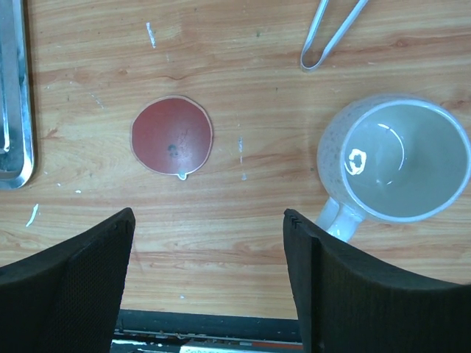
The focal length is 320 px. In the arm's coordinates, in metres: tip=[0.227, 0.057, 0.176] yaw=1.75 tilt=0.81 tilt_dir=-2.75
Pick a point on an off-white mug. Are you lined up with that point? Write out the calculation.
Off-white mug: at (395, 154)
Spot straight below the gripper: (252, 181)
Error right in the image ≈ 0.127 m
Error up in the image ≈ 0.027 m
Image right, in the arm's axes = (cos(yaw), sin(yaw)) = (cos(1.75), sin(1.75)) = (-0.178, 0.984)
Image up, in the arm's axes = (-sin(yaw), cos(yaw)) = (-0.984, -0.178)
Move = error right × image right + error up × image up = 0.127 × (-0.178, 0.984) + 0.027 × (-0.984, -0.178) = (-0.049, 0.120) m
Goal = tip + move = (0.227, 0.057) + (-0.049, 0.120) = (0.178, 0.177) m
Distance to move = √((-0.049)² + 0.120²) = 0.130 m
Lined up (within 0.02 m)? 0.130 ≥ 0.02, so no
